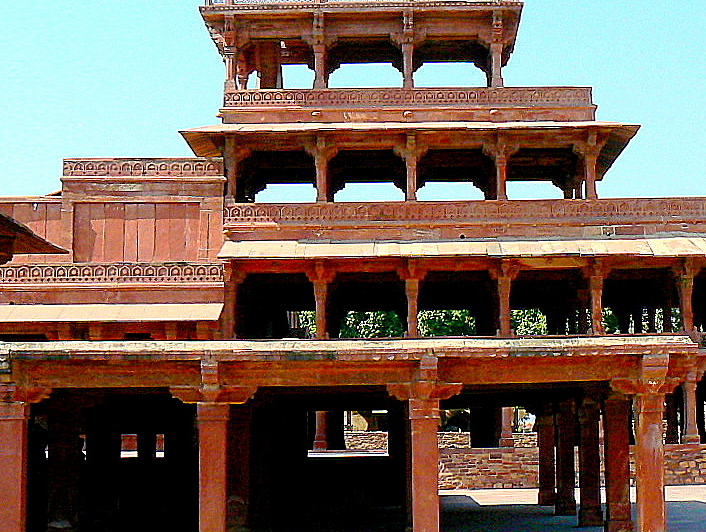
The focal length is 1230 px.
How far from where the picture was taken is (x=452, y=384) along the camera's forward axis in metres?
15.4

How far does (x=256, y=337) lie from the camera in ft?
116

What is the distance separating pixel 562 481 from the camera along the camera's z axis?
75.3ft

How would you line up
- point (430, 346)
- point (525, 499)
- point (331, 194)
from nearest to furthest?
point (430, 346) < point (525, 499) < point (331, 194)

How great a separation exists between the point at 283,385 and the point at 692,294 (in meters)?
22.5

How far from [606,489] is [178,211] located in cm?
1756

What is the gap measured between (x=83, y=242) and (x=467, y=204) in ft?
33.5

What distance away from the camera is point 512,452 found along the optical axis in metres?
30.6

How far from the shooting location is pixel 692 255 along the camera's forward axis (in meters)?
31.2

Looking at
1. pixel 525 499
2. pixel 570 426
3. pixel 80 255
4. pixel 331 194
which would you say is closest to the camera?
pixel 570 426

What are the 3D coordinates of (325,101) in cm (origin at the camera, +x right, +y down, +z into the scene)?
(-78, -468, 3487)

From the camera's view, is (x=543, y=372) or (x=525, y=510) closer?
(x=543, y=372)

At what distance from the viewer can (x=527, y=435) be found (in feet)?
107

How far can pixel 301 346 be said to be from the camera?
15.3 meters

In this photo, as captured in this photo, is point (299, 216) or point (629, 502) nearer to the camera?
point (629, 502)

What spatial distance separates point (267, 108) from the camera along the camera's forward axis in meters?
34.7

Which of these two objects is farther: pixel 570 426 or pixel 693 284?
pixel 693 284

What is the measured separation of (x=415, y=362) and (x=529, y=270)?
18.1 metres

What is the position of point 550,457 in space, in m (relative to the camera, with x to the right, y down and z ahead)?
(4.04, 3.90, 25.34)

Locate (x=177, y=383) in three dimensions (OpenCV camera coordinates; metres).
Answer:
(-2.19, 1.46, 15.66)

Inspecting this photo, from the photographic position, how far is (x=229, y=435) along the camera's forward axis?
17.8m

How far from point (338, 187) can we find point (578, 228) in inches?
365

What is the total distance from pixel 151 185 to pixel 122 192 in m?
0.77
